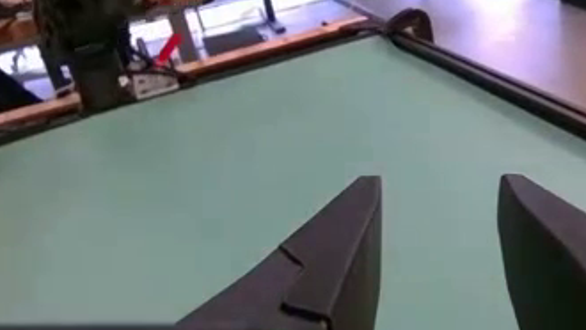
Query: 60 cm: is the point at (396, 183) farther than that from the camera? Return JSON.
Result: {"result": false}
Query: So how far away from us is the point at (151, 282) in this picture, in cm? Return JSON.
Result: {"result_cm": 39.6}
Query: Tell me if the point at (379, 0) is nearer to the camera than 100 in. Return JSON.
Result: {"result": false}
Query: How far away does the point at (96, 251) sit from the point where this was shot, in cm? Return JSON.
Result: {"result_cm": 44.6}
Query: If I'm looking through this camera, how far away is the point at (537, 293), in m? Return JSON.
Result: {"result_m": 0.085}
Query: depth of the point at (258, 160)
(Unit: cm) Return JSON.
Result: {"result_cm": 50.1}
